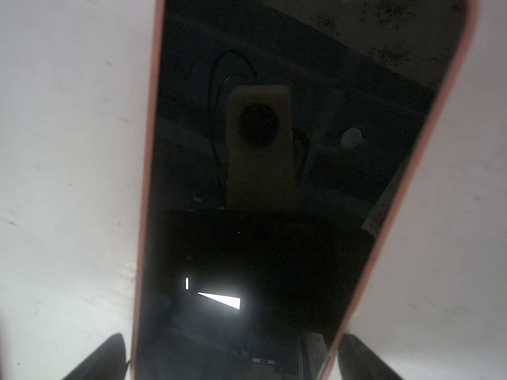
For alignment with the cased phone at column 291, row 182, how should the TCP move sideways and vertically in the tool frame? Use centimetres. Round it. Return JSON. Use signs: + is right and down.
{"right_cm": 2, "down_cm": -6}
